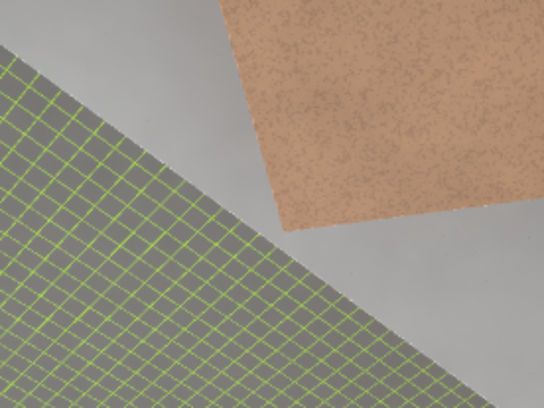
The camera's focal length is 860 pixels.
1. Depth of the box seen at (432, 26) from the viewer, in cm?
37 cm
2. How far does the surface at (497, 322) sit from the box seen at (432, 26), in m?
0.23 m
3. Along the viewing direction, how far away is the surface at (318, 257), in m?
0.52 m
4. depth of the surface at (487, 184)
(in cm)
42 cm
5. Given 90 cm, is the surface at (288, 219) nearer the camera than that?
Yes
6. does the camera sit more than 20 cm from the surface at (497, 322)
Yes
